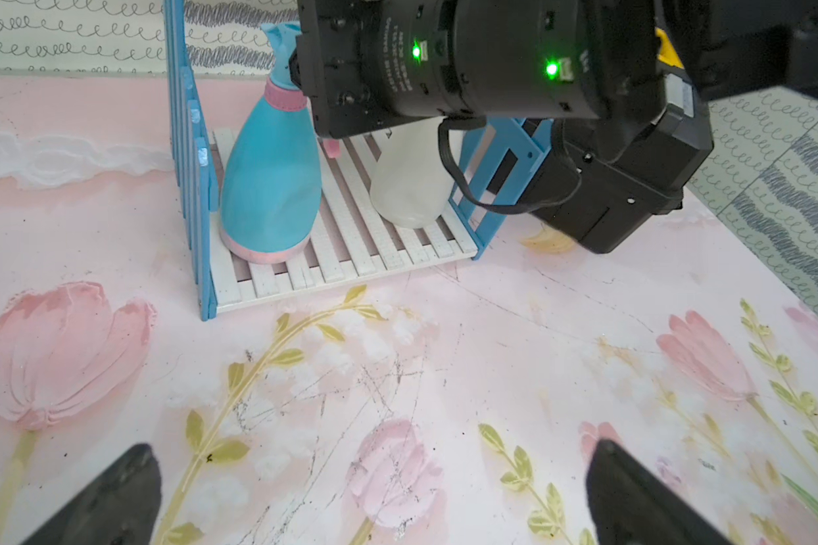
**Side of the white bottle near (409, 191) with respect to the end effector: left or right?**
My answer: right.

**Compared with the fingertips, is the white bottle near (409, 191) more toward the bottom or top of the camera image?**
The white bottle near (409, 191) is nearer the top of the camera image than the fingertips.

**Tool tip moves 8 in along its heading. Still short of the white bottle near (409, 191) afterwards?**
Yes

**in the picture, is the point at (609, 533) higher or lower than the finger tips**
The point at (609, 533) is lower in the picture.

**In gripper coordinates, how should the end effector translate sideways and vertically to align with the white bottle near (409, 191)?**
Shift 1.4 in right and 3.5 in down.

